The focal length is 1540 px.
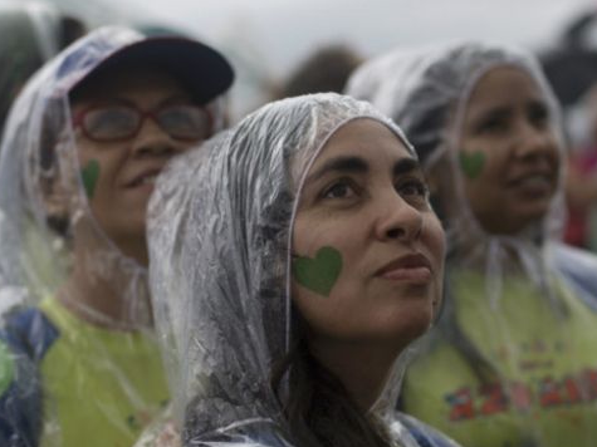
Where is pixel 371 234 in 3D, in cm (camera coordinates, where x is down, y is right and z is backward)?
(2, 10, -220)

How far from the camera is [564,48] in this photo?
32.5 feet

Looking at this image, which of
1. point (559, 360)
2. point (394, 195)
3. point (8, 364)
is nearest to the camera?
point (394, 195)

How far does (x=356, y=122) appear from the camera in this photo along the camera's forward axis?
89.7 inches

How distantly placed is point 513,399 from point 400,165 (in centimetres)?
113

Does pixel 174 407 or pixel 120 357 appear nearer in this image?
pixel 174 407

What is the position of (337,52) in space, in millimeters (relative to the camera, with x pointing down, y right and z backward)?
(-507, 115, -4545)

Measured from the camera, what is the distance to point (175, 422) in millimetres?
2377

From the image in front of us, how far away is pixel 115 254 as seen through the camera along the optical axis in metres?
3.01

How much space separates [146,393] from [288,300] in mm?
778

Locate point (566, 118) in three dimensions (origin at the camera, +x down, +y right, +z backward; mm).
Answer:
(-665, 1696, -9726)

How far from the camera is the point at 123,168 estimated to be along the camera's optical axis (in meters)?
3.01

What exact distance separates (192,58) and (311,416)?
1.10 metres

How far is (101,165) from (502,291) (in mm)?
1022

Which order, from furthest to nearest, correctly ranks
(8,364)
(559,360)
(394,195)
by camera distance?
(559,360) > (8,364) > (394,195)

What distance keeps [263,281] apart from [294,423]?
0.69 ft

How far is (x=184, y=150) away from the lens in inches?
120

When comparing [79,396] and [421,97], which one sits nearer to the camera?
[79,396]

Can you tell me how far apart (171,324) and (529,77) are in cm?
147

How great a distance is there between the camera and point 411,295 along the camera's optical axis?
218cm

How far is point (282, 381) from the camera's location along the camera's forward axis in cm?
217

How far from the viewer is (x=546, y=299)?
11.6ft
